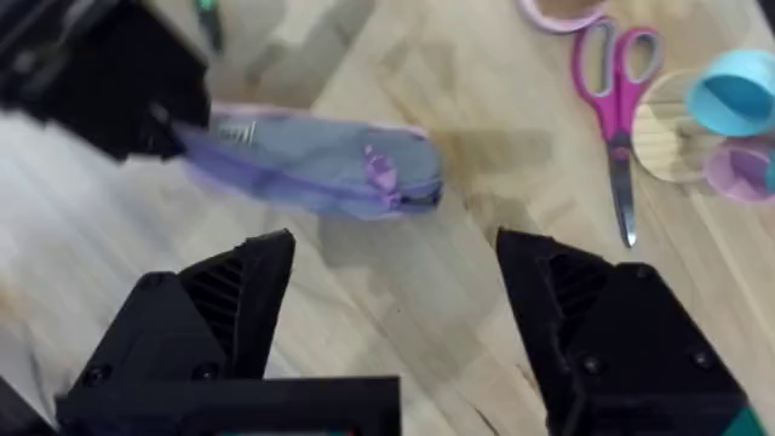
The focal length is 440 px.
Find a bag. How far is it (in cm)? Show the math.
Position in the image: (303, 164)
Edges: (183, 146), (441, 181)
Apparent size = sqrt((441 - 183)^2 + (181 - 146)^2) = 260 px
Real size ≈ 17.9 cm
Distance = focal length * real size / apparent size = 440 * 17.9 / 260 = 30.3 cm
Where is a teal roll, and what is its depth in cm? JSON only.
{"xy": [735, 102], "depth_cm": 32.3}
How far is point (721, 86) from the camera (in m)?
0.318
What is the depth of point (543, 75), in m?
0.393
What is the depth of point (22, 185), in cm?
38.5
